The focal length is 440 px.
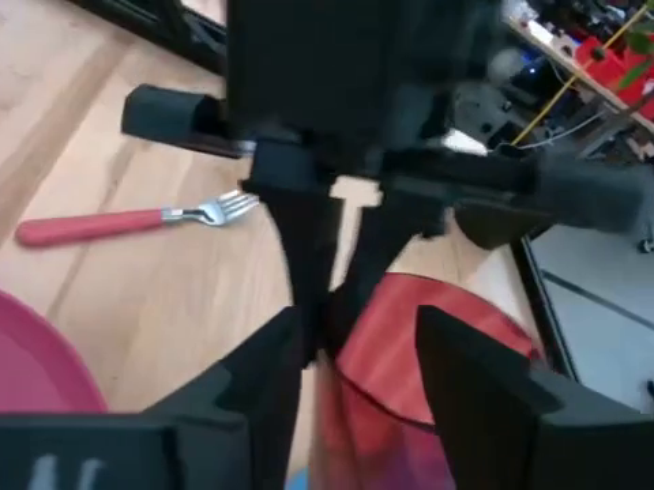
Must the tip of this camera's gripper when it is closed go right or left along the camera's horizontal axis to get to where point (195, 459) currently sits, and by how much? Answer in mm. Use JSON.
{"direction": "left", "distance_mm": 19}

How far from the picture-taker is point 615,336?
244.9 centimetres

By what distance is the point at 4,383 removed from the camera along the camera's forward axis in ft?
0.72

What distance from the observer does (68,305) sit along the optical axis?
0.27 m

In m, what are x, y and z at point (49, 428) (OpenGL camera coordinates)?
(-0.022, -0.015, -0.034)

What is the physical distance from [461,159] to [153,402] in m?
0.22

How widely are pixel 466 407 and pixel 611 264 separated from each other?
11.471 feet

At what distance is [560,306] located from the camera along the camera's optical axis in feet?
7.67

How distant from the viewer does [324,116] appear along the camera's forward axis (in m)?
0.14

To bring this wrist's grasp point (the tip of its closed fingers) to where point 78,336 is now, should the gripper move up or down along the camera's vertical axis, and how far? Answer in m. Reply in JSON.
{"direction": "down", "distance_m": 0.036}

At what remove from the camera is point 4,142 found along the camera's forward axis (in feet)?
1.01

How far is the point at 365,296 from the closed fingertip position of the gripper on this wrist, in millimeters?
55

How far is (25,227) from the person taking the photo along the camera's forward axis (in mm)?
276

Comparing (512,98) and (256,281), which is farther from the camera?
(512,98)

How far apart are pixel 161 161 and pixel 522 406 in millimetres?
367

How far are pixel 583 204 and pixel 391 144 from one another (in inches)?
2.35

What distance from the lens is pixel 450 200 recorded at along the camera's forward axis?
144 mm

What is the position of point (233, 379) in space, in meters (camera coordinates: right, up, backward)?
(-0.014, -0.021, -0.067)

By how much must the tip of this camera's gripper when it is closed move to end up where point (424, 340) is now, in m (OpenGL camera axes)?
(0.014, -0.002, 0.010)

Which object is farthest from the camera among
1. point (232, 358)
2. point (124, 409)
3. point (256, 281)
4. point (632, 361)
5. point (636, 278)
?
point (636, 278)

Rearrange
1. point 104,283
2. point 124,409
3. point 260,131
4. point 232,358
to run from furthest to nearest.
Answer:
point 104,283
point 124,409
point 260,131
point 232,358

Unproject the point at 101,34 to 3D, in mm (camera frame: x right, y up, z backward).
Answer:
(-222, 207, -426)

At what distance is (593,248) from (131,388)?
10.979 feet

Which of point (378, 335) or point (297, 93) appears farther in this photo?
point (378, 335)

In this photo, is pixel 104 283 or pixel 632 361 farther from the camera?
pixel 632 361

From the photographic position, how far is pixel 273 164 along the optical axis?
0.506ft
